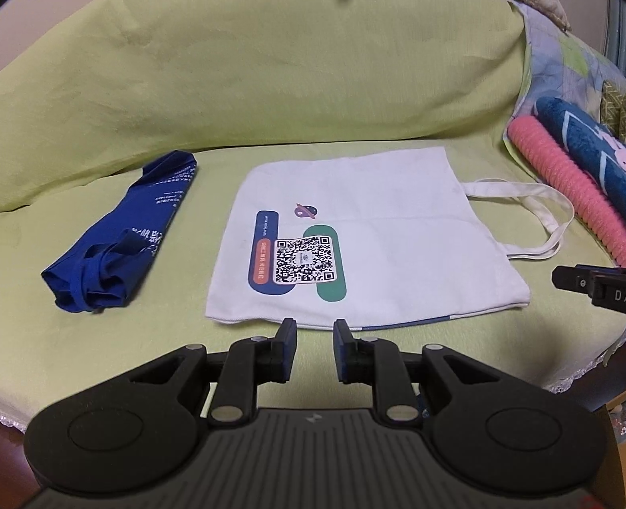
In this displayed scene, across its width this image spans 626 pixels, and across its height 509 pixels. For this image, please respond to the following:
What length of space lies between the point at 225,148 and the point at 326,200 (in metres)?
0.336

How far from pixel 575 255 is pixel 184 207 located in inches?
27.51

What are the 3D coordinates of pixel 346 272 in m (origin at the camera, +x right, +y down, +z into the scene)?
(0.037, 0.020, 0.330)

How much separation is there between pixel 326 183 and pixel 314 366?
0.940ft

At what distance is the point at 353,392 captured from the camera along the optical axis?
25.6 cm

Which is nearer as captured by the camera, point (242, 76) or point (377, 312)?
point (377, 312)

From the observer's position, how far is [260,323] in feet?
0.969

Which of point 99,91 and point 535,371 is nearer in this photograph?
point 535,371

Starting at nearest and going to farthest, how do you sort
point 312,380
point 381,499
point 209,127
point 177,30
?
point 381,499
point 312,380
point 177,30
point 209,127

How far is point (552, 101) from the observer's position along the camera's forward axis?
19.53 inches

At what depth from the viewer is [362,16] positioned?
0.454 m

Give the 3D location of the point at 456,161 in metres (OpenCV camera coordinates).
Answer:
(0.314, -0.207, 0.585)

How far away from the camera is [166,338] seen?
0.287m

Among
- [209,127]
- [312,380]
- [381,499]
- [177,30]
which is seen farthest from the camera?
[209,127]

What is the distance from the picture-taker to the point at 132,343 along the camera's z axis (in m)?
0.281

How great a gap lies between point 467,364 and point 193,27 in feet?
2.148

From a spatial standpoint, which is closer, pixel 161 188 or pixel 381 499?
pixel 381 499

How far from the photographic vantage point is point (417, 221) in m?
0.385

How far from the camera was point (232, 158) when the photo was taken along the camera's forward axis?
581 millimetres

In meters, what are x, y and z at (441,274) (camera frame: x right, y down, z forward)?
(0.145, 0.022, 0.318)

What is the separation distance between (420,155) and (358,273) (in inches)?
11.08

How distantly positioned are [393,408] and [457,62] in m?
0.721

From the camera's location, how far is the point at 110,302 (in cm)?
30.6
